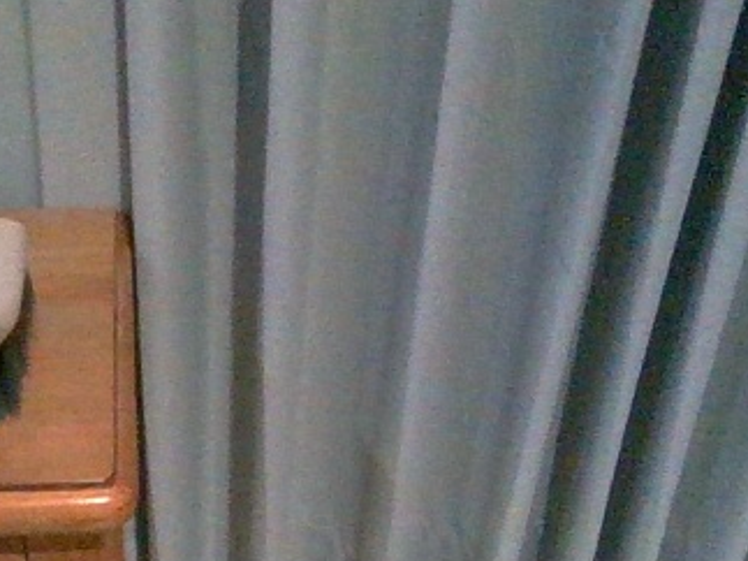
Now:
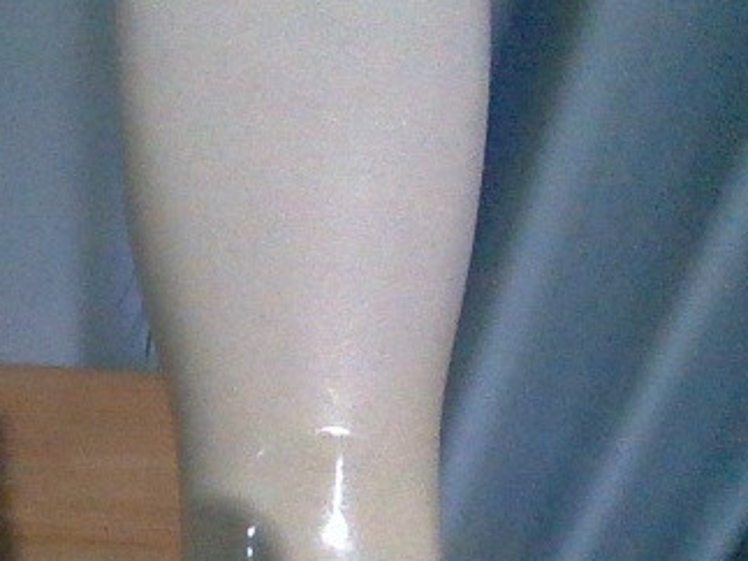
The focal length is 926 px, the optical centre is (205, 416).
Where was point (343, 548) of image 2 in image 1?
moved
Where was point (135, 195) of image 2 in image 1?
moved
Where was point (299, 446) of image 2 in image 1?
moved
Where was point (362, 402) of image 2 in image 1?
moved
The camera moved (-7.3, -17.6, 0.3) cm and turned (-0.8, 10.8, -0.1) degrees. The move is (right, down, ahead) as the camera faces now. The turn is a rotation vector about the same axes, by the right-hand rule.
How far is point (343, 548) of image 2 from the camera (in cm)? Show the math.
Match in image 1: it moved, so can't triangulate
Depth ≈ 7.3 cm
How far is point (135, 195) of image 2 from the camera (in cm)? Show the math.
Match in image 1: it moved, so can't triangulate
Depth ≈ 8.9 cm
